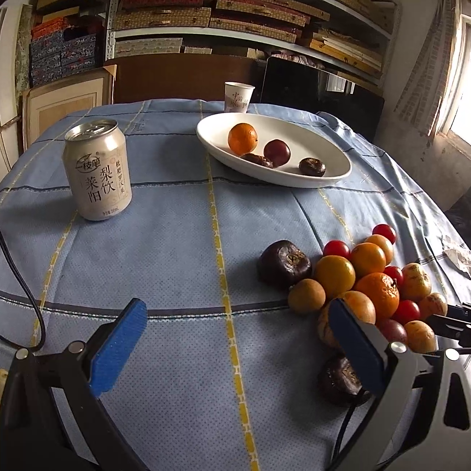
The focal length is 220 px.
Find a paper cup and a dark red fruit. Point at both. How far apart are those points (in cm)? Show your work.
Paper cup: pixel (237, 94), depth ≈ 43.3 cm
Dark red fruit: pixel (277, 151), depth ≈ 28.8 cm
Difference across the image ≈ 21.8 cm
Depth difference = 43.3 - 28.8 = 14.5 cm
Total distance = sqrt(difference across the image^2 + depth difference^2) = sqrt(21.8^2 + 14.5^2) = 26.2 cm
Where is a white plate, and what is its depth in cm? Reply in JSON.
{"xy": [303, 142], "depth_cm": 39.9}
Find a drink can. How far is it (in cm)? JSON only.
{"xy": [94, 153], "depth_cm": 14.5}
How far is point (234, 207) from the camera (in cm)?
23.9
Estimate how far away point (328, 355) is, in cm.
14.1
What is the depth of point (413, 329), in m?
0.13
